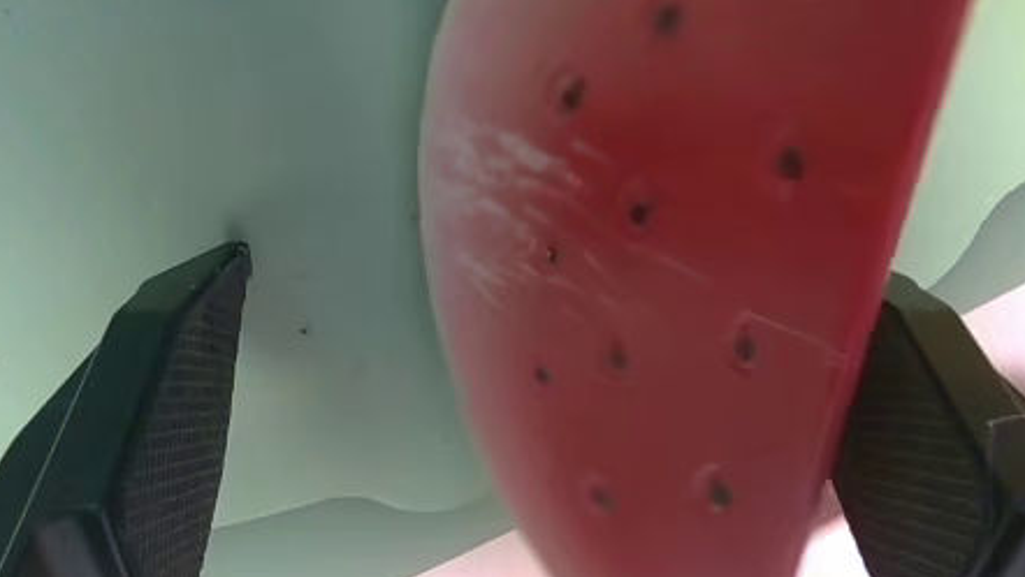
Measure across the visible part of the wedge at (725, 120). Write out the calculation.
Actual size: about 5.4 cm
Opposite edges: (441, 32), (917, 180)
Size in the image = sqrt((917 - 441)^2 + (180 - 32)^2) = 498 px
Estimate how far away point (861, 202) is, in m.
0.084
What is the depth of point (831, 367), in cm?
9.1
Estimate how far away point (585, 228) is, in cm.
9.8
